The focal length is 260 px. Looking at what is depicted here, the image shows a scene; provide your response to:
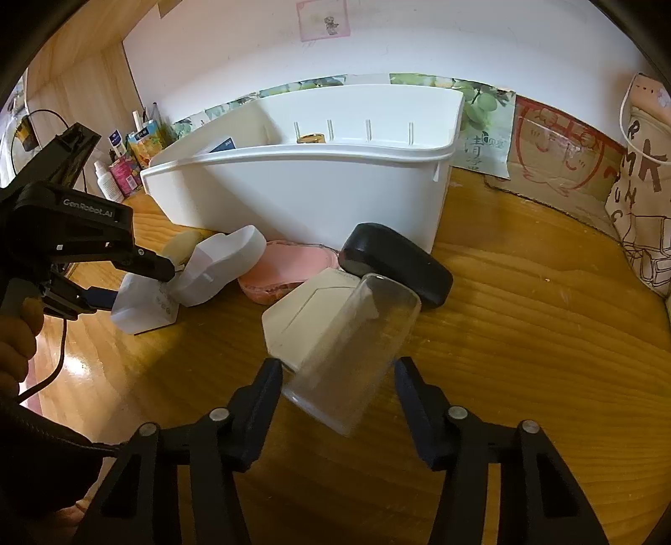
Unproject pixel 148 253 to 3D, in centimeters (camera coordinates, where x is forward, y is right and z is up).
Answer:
(14.2, -13.3, 3.0)

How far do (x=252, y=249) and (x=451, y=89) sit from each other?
284 mm

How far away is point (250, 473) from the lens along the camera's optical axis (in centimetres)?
10.4

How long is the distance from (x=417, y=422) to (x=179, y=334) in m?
0.17

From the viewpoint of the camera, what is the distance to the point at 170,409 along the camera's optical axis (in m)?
0.13

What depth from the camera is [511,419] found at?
0.10 meters

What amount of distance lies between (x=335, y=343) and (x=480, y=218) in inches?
6.96

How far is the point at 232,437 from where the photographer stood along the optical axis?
0.217 ft

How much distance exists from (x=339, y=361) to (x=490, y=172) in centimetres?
27.7

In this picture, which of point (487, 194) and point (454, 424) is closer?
point (454, 424)

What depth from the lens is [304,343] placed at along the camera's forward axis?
0.392 ft

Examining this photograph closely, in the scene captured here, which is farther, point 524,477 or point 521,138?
point 521,138

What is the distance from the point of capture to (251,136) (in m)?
0.33

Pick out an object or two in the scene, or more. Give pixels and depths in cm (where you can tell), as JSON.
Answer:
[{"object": "pink case", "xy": [285, 273], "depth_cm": 16.2}, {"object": "beige box", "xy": [310, 315], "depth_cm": 12.8}, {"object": "printed tote bag", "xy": [641, 188]}, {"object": "black case", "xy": [394, 268], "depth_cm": 12.0}, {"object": "white box", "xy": [142, 310], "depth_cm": 14.9}, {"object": "large white bin", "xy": [302, 201], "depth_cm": 14.7}]

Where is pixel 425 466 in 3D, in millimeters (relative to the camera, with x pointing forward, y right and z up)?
(97, 40, -79)

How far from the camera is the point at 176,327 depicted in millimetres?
168

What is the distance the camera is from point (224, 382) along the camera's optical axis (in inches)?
5.41
